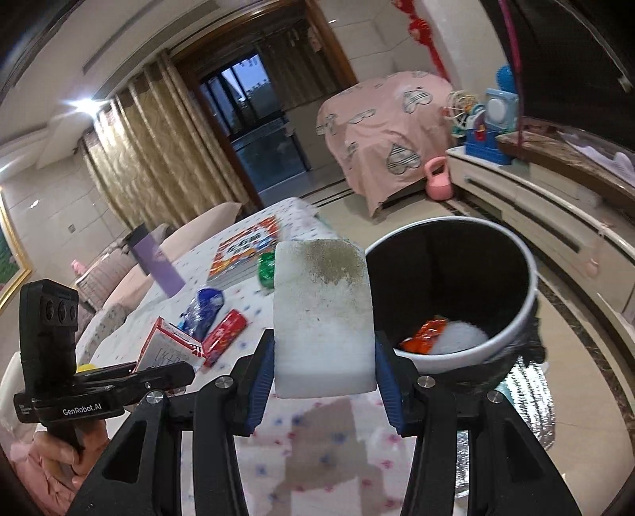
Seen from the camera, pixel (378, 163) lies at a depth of one hundred twenty-seven centimetres.
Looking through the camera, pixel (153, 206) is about two hundred eleven centimetres away.
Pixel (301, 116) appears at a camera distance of two hundred ninety-seven centimetres.
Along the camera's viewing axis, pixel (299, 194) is two hundred sixty-five centimetres out.
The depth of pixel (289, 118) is two hundred ninety-nine centimetres.
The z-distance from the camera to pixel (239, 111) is two hundred ninety-five centimetres.
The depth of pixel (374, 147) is one hundred twenty-three centimetres.
